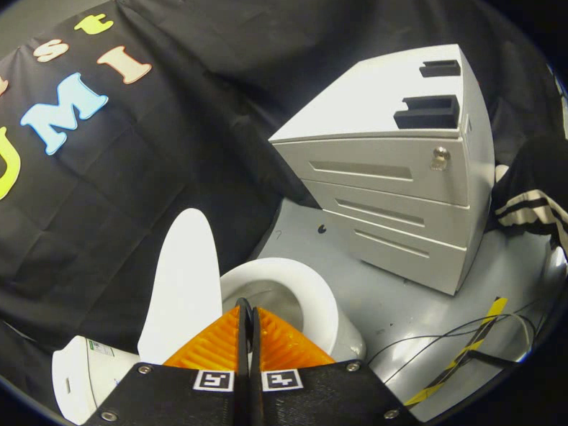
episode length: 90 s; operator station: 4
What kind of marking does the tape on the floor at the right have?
Yellow and black stripes

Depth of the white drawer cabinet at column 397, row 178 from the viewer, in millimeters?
The white drawer cabinet at column 397, row 178 sits about 308mm away.

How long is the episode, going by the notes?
90 s

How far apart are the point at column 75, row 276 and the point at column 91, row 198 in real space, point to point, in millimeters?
About 397mm.

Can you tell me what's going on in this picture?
A gripper with orange ribbed fingers points down toward a white toilet with its lid up, beside a white drawer cabinet and a black cloth decorated with colourful letters.

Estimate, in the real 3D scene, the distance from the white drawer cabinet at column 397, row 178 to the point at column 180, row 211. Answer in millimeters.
About 903mm, straight-line.

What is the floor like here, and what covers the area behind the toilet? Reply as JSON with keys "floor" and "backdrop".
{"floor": "smooth grey floor", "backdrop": "black cloth"}

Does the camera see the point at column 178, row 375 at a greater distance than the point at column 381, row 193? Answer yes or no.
no

